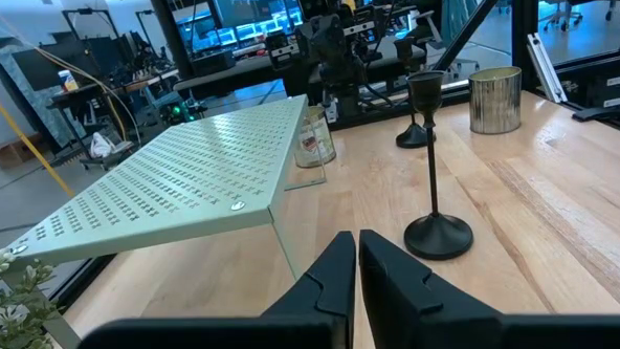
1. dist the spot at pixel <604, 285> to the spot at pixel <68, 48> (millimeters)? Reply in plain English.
roughly 4979 mm
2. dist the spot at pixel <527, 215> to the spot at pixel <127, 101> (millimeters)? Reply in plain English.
roughly 4415 mm
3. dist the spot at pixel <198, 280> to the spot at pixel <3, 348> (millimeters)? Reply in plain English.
roughly 220 mm
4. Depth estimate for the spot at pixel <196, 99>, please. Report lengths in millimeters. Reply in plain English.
I'd say 1145 mm.
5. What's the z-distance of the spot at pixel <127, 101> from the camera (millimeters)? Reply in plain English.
It's about 3985 mm away.
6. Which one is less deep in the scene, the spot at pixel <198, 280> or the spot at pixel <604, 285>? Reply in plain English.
It's the spot at pixel <604, 285>.
